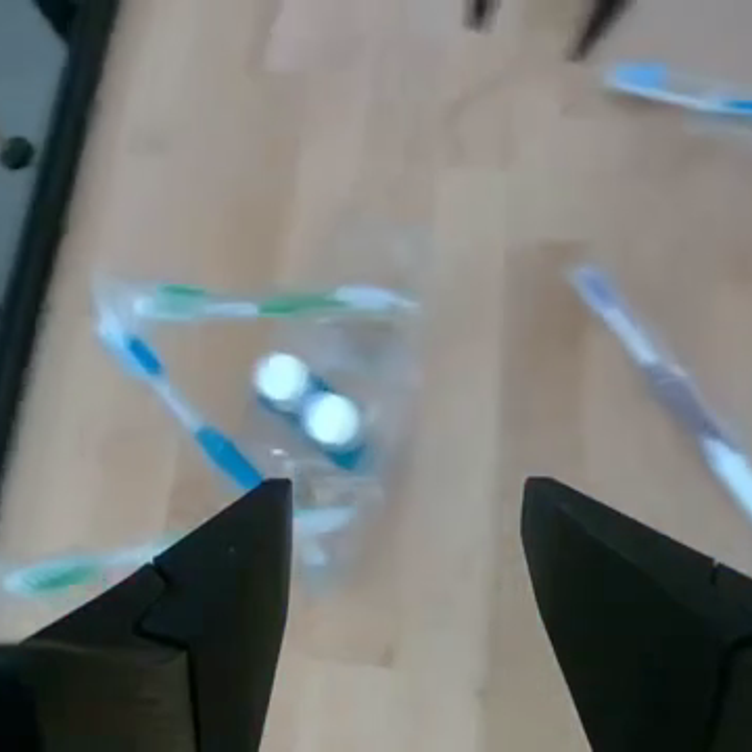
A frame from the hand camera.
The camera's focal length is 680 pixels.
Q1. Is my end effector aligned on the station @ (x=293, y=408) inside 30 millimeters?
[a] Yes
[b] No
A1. [b] No

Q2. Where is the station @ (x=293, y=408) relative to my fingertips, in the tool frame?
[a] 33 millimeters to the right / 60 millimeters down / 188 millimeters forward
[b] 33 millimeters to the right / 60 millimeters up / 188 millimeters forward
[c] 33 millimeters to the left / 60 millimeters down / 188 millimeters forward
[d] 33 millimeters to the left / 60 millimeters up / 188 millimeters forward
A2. [c] 33 millimeters to the left / 60 millimeters down / 188 millimeters forward

